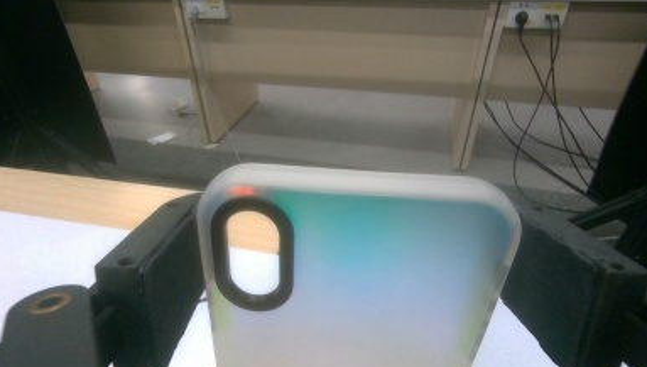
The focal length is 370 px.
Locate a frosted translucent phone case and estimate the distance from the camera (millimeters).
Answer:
(362,281), 81 millimeters

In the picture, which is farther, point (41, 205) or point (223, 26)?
point (223, 26)

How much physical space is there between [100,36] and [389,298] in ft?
6.44

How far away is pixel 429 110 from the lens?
2200mm

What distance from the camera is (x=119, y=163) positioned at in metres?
1.72

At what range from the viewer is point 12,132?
4.185 ft

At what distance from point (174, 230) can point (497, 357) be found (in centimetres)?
25.6

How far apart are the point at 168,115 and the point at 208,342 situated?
211.0 cm

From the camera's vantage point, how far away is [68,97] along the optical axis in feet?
4.17

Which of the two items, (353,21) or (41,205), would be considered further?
(353,21)

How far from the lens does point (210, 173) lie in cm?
163.6

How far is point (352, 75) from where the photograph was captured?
1.55 meters

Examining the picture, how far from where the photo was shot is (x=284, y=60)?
1.55 metres

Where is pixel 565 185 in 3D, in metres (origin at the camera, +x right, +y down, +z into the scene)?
(1.018, 0.008, 1.566)

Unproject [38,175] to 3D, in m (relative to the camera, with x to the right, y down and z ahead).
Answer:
(-0.384, -0.011, 0.479)

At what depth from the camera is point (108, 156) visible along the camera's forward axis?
1412 mm

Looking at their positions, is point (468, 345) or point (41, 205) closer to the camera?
point (468, 345)

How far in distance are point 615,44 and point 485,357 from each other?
4.703ft
